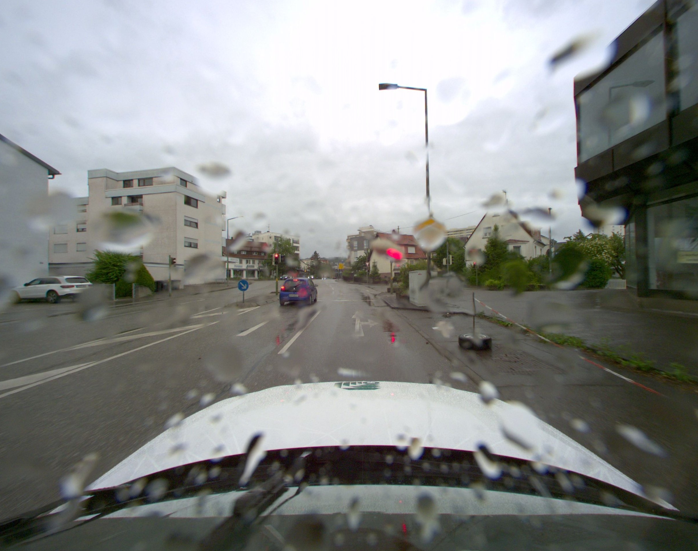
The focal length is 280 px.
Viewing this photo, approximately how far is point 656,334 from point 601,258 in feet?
100

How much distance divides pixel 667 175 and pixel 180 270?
105 ft

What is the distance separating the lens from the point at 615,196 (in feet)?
26.5

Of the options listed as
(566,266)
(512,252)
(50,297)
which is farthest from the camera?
(512,252)

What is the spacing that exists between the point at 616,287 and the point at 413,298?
9.24 meters

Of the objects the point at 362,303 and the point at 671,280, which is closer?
the point at 671,280

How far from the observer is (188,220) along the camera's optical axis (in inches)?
1481

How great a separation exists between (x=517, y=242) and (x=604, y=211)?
27026 mm

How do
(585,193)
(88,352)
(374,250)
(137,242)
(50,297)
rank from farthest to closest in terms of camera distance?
(374,250)
(137,242)
(50,297)
(585,193)
(88,352)

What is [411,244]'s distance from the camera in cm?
5052

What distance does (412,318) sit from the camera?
944 centimetres

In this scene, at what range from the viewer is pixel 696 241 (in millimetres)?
6703

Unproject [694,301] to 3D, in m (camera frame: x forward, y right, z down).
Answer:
(6.71, 8.48, 0.63)

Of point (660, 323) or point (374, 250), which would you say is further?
point (374, 250)

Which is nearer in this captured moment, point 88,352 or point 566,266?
point 88,352

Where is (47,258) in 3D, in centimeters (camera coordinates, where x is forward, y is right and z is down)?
(1993, -2107, -118)

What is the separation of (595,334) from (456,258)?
40651mm

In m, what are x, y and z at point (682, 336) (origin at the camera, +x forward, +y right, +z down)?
(5.02, 6.10, 1.10)

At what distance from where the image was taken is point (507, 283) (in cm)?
2066

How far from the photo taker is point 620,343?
4254 mm

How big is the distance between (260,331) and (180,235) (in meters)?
34.8

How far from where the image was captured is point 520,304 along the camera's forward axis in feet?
34.9

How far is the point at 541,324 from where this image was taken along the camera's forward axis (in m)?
6.02
